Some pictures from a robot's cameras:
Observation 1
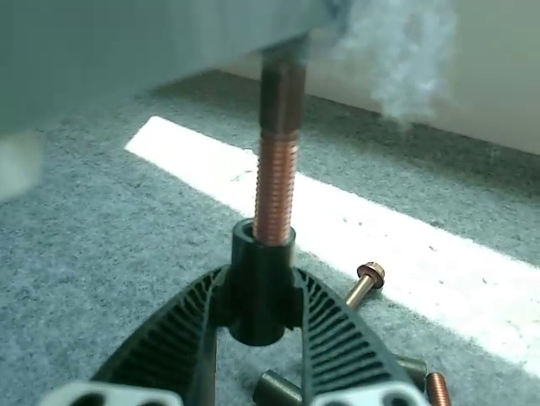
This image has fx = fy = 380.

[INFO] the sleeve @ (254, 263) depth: 4.3 inches
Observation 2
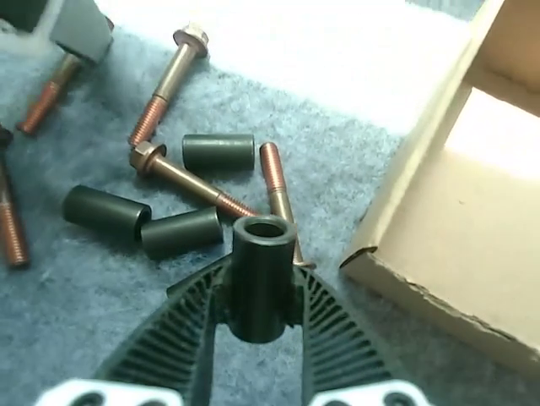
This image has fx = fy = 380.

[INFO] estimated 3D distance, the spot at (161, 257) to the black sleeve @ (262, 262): 3.2 inches
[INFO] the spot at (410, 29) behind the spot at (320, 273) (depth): 2.1 inches
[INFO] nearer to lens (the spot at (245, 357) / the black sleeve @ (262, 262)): The black sleeve @ (262, 262)
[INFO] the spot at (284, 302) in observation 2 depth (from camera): 4.6 inches
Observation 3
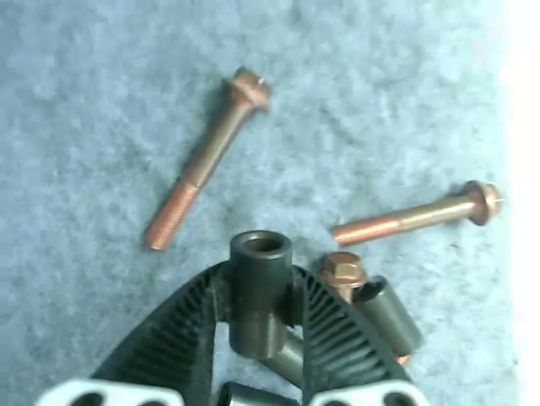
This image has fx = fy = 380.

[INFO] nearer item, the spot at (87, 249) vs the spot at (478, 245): The spot at (87, 249)
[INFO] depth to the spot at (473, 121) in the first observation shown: 17.0 inches
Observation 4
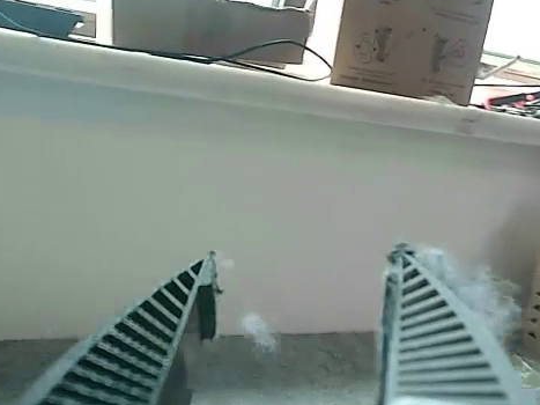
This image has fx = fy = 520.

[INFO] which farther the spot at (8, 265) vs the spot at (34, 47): The spot at (8, 265)
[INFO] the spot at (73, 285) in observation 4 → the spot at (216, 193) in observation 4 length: 6.1 inches
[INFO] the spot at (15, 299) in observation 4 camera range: 18.1 inches
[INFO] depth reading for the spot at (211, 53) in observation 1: 2.4 inches
